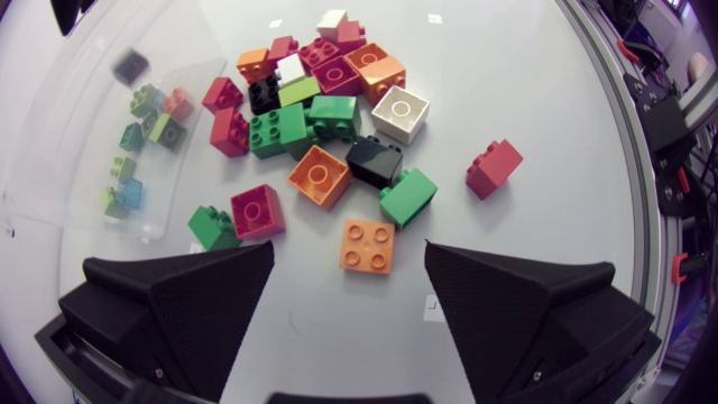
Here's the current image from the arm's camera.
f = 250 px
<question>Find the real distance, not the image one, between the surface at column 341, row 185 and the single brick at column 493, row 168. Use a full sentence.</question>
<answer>The surface at column 341, row 185 and the single brick at column 493, row 168 sit about 3.9 inches from each other.</answer>
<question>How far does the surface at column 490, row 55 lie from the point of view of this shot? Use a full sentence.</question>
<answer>The surface at column 490, row 55 lies at roughly 8.0 inches from the camera.</answer>
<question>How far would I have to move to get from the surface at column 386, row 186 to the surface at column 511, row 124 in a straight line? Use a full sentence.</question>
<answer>The distance from the surface at column 386, row 186 to the surface at column 511, row 124 is 4.9 inches.</answer>
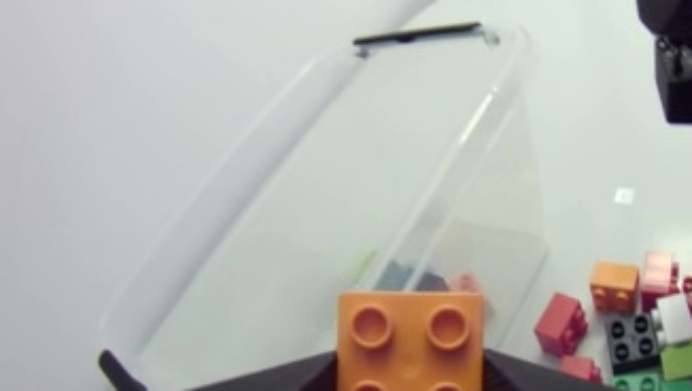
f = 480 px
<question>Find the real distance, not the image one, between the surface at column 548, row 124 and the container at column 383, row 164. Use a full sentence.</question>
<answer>The surface at column 548, row 124 and the container at column 383, row 164 sit about 7.1 inches from each other.</answer>
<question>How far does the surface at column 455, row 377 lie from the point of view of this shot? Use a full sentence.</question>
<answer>The surface at column 455, row 377 lies at roughly 3.6 inches from the camera.</answer>
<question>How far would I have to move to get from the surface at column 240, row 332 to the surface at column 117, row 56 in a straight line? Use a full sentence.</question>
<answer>The distance from the surface at column 240, row 332 to the surface at column 117, row 56 is 14.7 inches.</answer>
